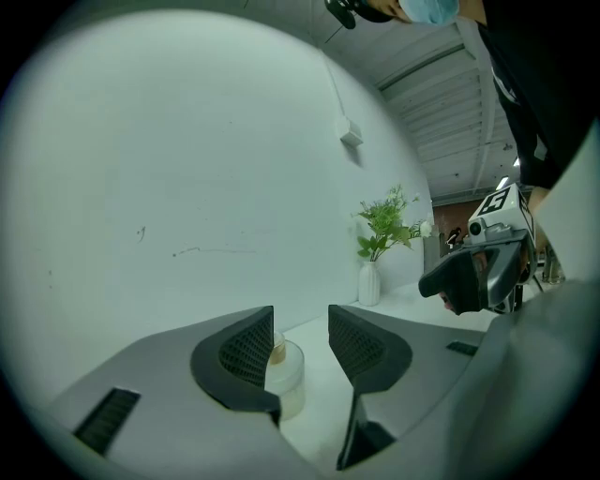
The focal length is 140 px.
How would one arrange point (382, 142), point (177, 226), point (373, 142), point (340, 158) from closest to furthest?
point (177, 226) → point (340, 158) → point (373, 142) → point (382, 142)

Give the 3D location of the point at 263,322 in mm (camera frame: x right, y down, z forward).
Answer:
(-23, 53, 79)

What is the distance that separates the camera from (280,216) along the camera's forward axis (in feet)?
1.006

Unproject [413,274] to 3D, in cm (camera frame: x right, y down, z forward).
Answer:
(78.9, 25.1, 82.1)

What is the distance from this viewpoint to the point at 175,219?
0.197 meters

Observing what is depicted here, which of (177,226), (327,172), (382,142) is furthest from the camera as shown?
(382,142)

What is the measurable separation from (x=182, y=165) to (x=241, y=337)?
0.303 m

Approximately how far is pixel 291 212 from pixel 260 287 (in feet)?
0.582

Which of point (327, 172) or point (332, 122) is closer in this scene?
point (327, 172)

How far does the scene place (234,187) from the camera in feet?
0.839

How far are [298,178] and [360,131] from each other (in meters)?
0.385

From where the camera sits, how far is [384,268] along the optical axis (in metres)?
0.555

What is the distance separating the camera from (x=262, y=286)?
0.899 feet

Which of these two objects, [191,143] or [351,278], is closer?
[191,143]

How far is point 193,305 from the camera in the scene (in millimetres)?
201

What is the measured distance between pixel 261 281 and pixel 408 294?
1.709ft

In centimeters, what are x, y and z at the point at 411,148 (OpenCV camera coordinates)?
(129.8, -106.3, 125.1)

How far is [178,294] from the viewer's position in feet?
0.621

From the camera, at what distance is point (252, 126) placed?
279 mm

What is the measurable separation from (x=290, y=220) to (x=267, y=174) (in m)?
0.115

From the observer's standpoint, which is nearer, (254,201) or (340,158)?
(254,201)

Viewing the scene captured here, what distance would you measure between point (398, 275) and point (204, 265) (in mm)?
827

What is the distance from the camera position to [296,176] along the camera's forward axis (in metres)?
0.337
